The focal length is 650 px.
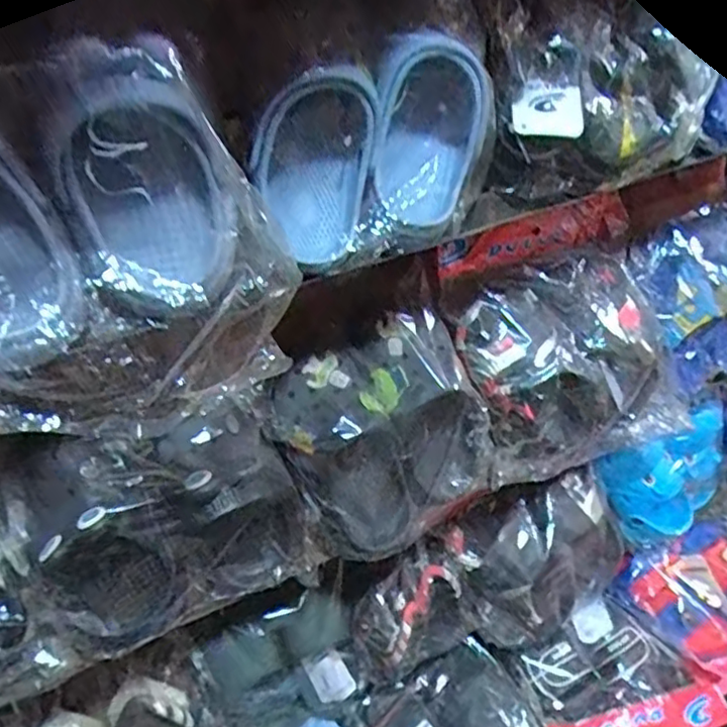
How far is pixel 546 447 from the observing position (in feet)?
1.81

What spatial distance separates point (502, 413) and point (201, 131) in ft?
1.11

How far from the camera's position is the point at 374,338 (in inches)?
20.41

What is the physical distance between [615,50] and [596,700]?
24.86 inches

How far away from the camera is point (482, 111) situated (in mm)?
400

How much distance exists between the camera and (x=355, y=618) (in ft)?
2.00

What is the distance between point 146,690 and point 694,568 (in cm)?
62.5

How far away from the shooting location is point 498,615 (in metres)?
0.73

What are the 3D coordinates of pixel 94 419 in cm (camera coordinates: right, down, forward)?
(-14.4, 3.0, 34.5)

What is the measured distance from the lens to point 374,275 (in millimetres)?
522

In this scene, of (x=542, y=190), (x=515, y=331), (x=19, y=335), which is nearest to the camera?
(x=19, y=335)

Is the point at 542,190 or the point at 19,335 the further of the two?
the point at 542,190

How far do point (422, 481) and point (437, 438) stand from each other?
36 millimetres

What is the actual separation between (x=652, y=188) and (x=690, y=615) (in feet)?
1.62

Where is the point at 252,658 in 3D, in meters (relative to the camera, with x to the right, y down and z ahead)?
(-0.102, 0.273, 0.597)

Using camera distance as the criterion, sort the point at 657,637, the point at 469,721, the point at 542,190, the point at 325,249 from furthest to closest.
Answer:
1. the point at 657,637
2. the point at 469,721
3. the point at 542,190
4. the point at 325,249

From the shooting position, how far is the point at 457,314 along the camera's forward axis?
1.861 ft

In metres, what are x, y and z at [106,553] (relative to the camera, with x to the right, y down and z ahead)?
(-0.167, 0.124, 0.420)

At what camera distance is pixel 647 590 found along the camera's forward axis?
2.496 feet

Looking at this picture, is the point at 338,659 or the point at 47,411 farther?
the point at 338,659

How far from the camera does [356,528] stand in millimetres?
502

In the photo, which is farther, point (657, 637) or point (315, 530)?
point (657, 637)

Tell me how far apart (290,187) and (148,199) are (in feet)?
0.31
